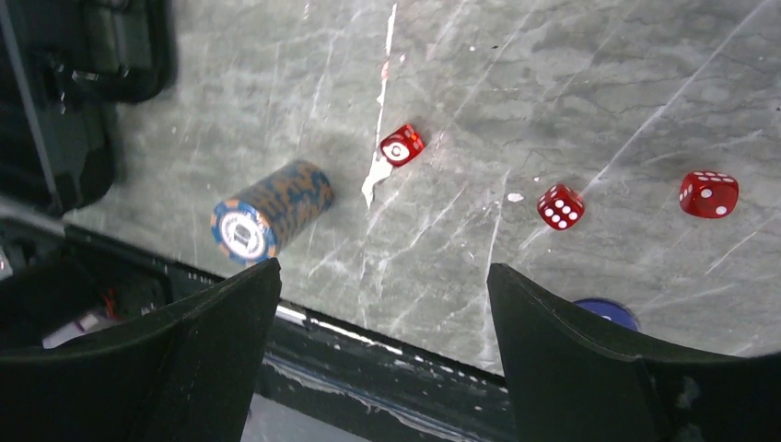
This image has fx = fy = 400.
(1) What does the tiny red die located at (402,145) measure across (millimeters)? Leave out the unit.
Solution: 22
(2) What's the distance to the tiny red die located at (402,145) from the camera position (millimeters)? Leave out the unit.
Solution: 213
